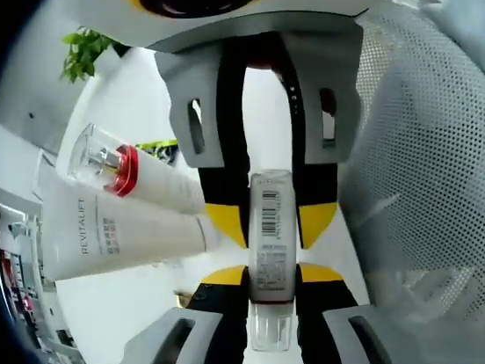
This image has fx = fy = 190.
Q1. Roughly how far is pixel (390, 316) from pixel (272, 324) in the actual scene?
A1. about 15.6 centimeters

Q2. Roughly how far is pixel (251, 226) from pixel (314, 282) in the actual scene?
A2. about 5.0 centimeters

Q3. Roughly how far is pixel (176, 240) from pixel (356, 40) in the actual scene?
A3. about 17.2 centimeters

Q4. From where this photo was taken, how far away is pixel (176, 240)?
A4. about 14.4 centimeters

Q5. Now determine: pixel (194, 235) or pixel (314, 282), which is farther from the camera?
A5. pixel (194, 235)

